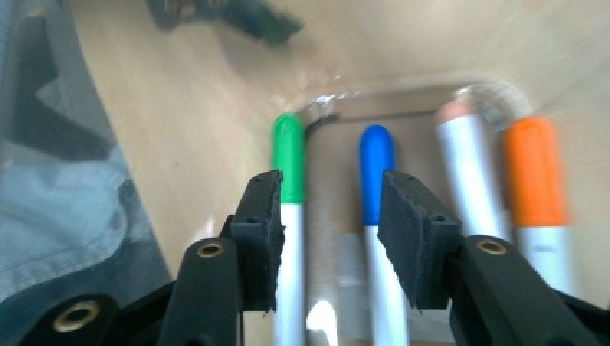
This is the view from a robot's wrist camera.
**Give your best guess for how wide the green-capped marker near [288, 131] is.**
For the green-capped marker near [288, 131], the width is 0.016 meters.

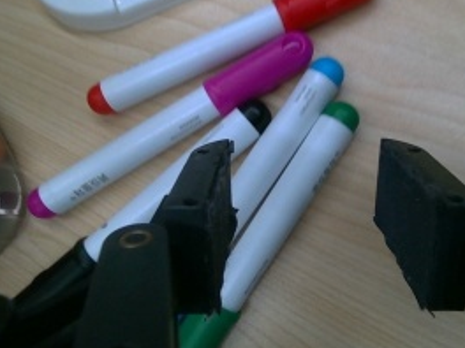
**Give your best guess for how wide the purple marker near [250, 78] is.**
For the purple marker near [250, 78], the width is 0.014 meters.

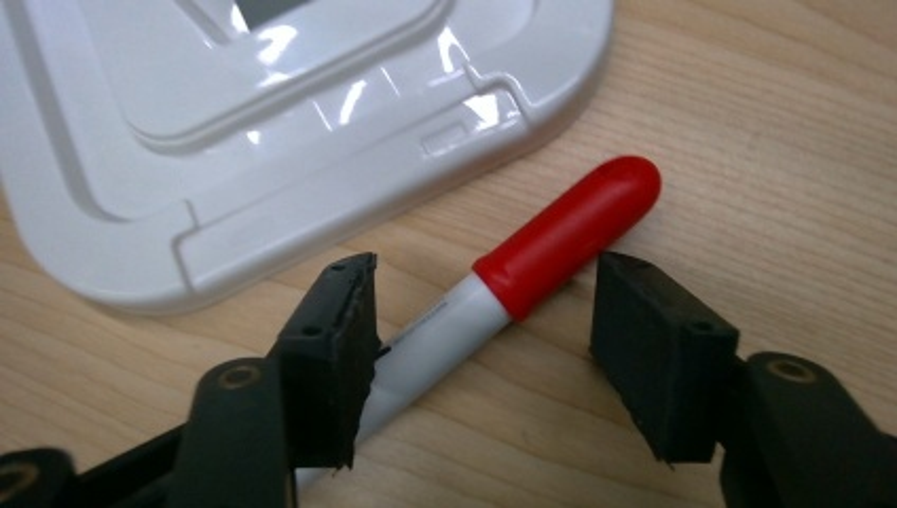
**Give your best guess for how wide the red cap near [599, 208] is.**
For the red cap near [599, 208], the width is 0.016 meters.

